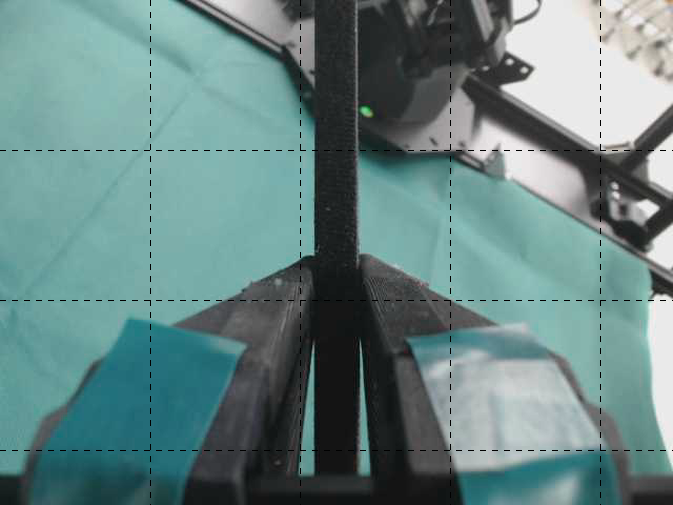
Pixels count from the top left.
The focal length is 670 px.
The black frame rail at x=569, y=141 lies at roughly 77.2 cm from the camera.
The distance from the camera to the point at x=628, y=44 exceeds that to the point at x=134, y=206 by 262.8 cm.
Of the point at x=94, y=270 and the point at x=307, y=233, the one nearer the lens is the point at x=94, y=270.
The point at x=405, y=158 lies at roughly 62.5 cm from the camera.
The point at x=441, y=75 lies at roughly 59.4 cm from the camera.
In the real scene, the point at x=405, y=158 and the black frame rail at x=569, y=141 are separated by 25.7 cm, point to point.
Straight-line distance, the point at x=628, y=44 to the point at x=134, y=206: 317.0 cm.
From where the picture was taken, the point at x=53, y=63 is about 49.5 cm away.
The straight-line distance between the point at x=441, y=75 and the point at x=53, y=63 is 32.0 cm.
